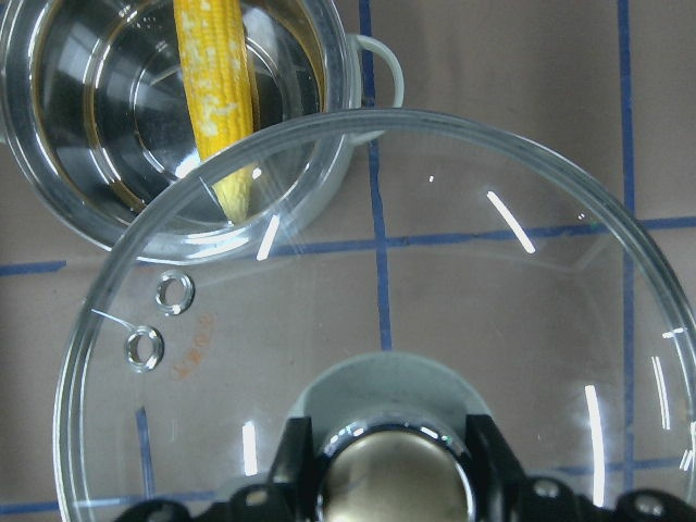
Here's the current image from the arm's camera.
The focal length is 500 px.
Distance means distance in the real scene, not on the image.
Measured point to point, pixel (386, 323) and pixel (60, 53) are thirty-two centimetres apart.
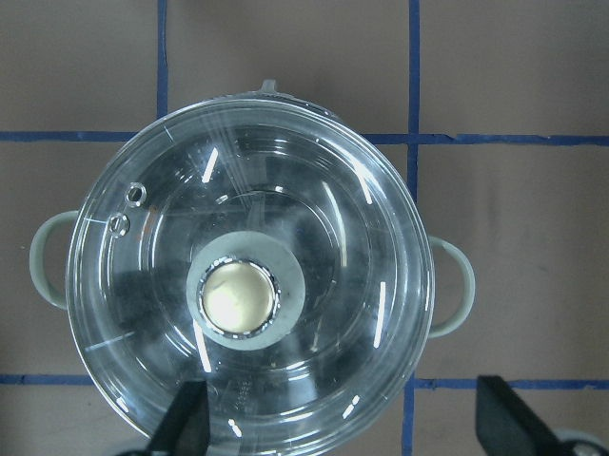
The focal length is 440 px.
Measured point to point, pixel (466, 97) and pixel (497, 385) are thirty-four centimetres apart.
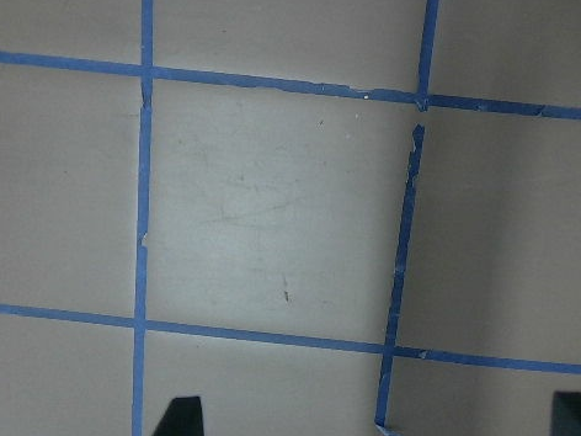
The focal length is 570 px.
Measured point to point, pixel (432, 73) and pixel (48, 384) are forty-eight centimetres apart.
